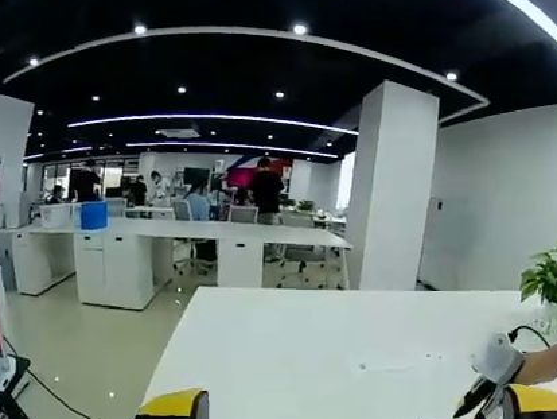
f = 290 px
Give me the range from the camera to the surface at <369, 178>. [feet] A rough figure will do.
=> ~9 ft
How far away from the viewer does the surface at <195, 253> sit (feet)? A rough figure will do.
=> ~14 ft
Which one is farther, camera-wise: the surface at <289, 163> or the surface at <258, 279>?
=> the surface at <289, 163>
